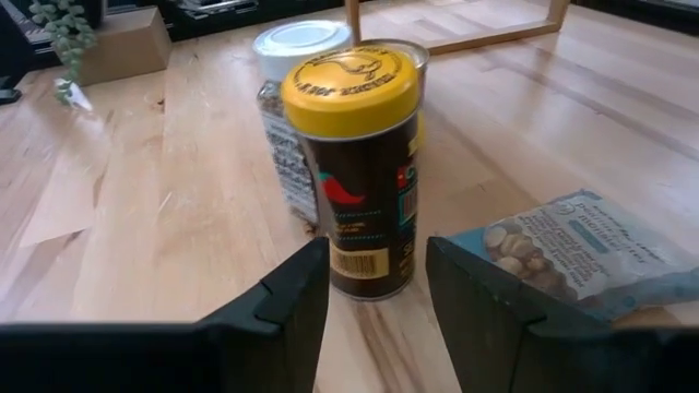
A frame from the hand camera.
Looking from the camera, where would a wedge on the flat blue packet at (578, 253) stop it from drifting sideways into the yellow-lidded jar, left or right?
Left
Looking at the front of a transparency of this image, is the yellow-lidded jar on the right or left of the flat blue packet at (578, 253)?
Left
